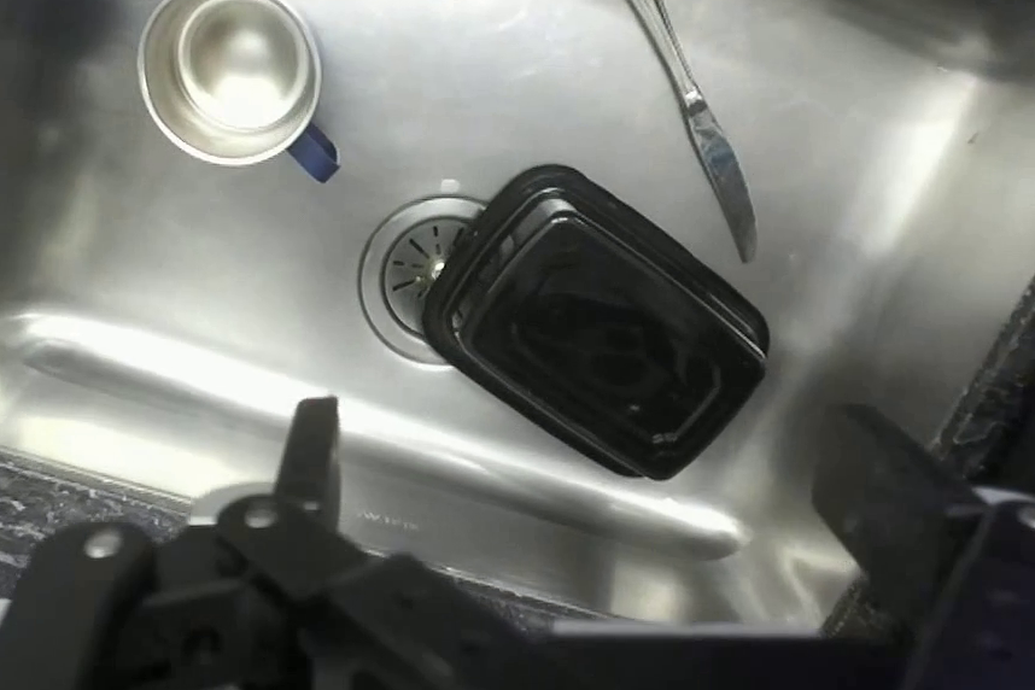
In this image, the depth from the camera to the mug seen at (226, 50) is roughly 50 centimetres.
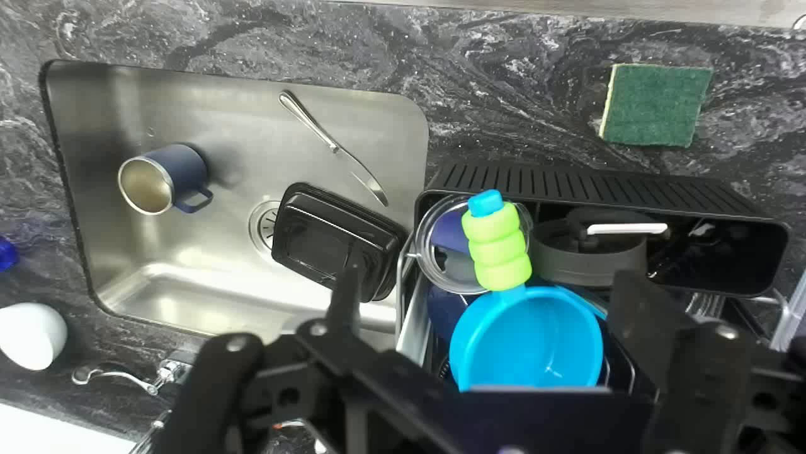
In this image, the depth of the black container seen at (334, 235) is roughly 71 centimetres.
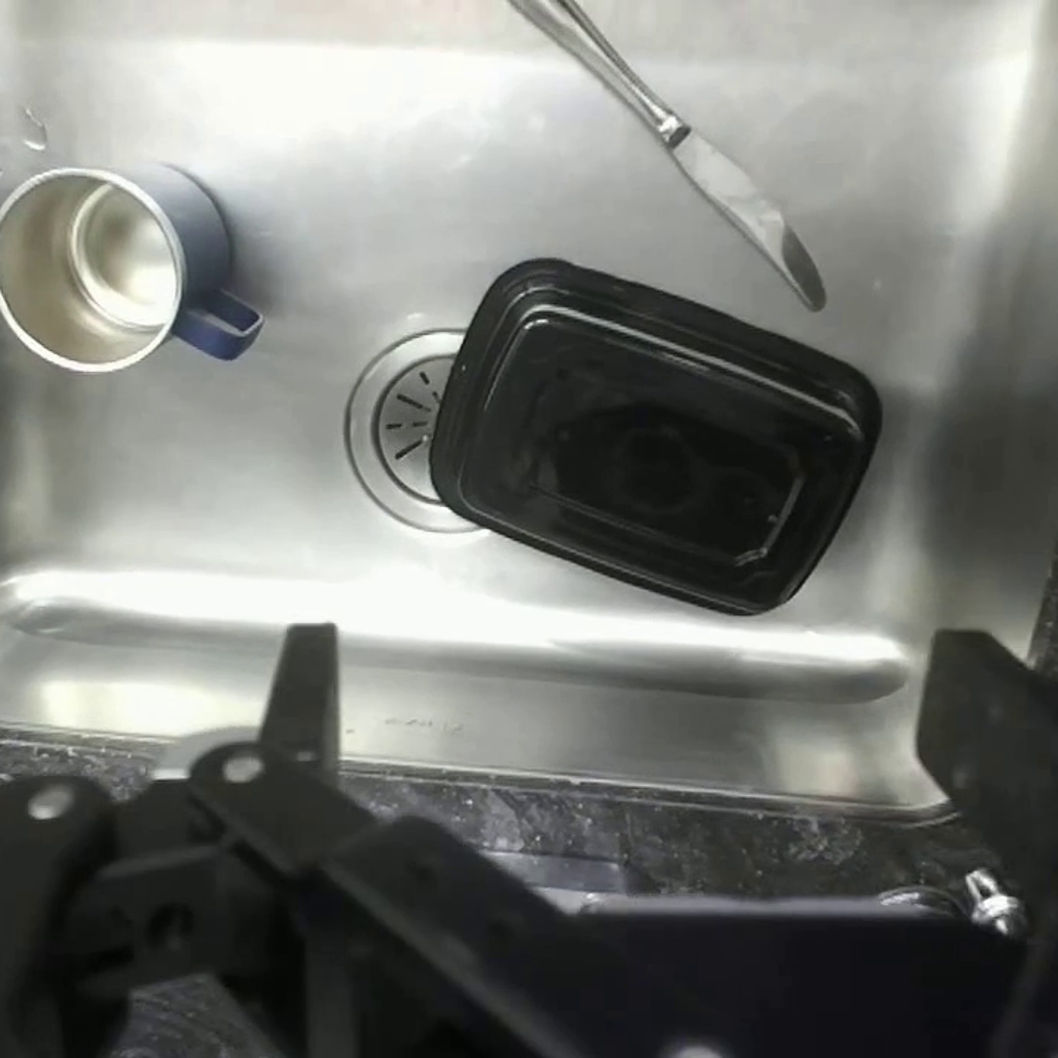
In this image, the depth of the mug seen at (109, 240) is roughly 53 centimetres.
